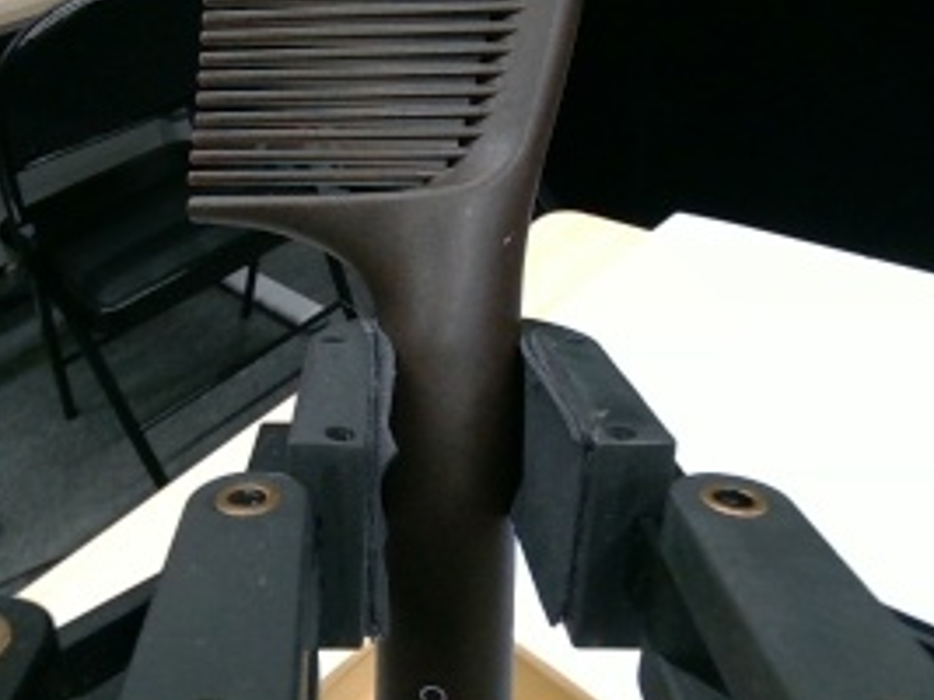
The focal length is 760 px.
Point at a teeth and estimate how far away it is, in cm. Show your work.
Pixel: (351, 50)
Opposite edges: (201, 78), (498, 78)
Span in the image = 498 − 201 = 297 px
Physical span ≈ 4.0 cm
Distance from the camera = focal length × physical span / span in the image = 760 × 4.0 / 297 = 10.2 cm
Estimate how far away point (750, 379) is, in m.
0.395
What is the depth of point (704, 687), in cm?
6.8
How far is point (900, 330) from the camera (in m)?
0.410
